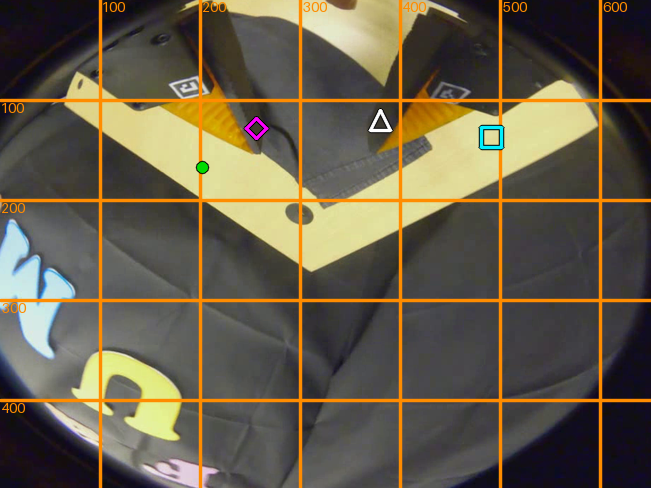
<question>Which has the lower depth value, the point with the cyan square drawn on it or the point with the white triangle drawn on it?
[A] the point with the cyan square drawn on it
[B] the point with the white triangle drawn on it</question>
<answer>[B]</answer>
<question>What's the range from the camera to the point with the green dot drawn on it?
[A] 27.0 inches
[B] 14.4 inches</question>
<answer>[B]</answer>
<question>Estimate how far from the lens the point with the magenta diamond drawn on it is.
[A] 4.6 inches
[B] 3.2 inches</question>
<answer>[A]</answer>
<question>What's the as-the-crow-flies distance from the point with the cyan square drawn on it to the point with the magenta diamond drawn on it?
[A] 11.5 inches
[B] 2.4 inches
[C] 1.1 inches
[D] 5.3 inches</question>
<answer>[A]</answer>
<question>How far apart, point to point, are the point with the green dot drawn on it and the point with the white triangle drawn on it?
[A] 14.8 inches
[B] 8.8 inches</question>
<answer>[A]</answer>
